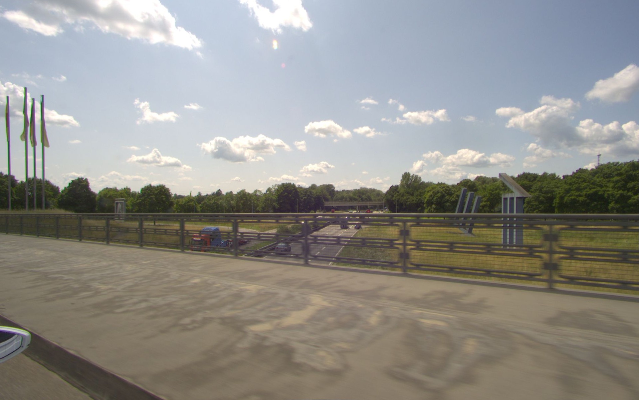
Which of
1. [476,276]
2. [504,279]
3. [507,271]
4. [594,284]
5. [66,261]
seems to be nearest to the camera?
[66,261]

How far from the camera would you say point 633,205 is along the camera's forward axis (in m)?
74.9

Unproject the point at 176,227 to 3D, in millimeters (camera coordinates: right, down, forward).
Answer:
(-4215, 590, 9615)

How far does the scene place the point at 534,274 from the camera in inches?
1350

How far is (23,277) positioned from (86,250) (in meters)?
3.65

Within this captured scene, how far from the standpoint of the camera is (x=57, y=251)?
947 centimetres

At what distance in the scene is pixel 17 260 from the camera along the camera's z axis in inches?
315

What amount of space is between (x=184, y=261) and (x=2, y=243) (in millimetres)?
9362

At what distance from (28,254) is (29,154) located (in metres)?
57.6

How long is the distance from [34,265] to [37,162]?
6631 centimetres

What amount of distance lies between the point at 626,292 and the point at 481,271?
17318 millimetres

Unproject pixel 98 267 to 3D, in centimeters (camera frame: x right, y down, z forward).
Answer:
(-474, 126, 698)

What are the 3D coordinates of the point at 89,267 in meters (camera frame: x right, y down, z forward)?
(-4.99, 1.27, 7.07)

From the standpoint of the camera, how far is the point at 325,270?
137 ft

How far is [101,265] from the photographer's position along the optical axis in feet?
23.9

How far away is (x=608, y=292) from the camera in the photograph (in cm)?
2162

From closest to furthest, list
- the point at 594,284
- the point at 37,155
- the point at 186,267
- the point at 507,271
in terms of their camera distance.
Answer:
the point at 186,267
the point at 594,284
the point at 507,271
the point at 37,155

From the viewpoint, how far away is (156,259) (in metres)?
7.82

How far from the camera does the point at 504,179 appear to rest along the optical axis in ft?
208

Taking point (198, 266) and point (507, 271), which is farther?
point (507, 271)

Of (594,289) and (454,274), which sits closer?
(594,289)

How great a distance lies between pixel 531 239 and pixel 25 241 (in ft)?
53.3

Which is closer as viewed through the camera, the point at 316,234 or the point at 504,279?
the point at 316,234
